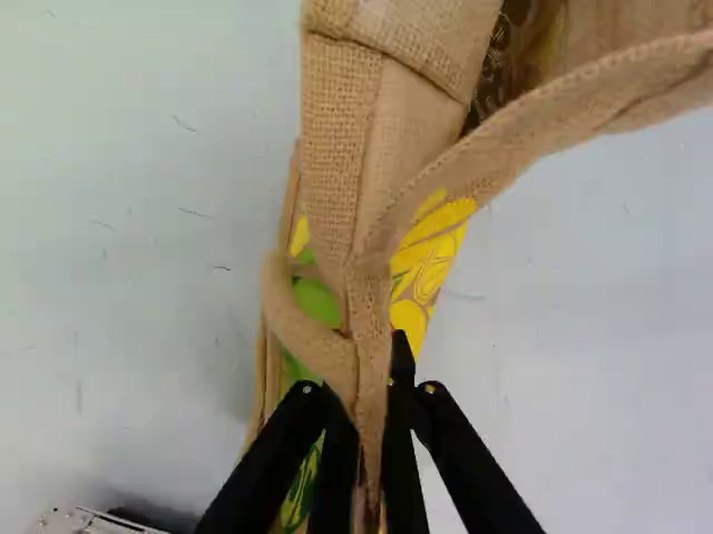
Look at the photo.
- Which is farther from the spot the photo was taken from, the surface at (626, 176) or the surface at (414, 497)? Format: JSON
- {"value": "surface at (626, 176)"}
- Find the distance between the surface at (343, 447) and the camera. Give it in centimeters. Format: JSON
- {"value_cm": 9.9}
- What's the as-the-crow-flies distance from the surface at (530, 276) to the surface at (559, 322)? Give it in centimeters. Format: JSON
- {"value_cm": 9.3}
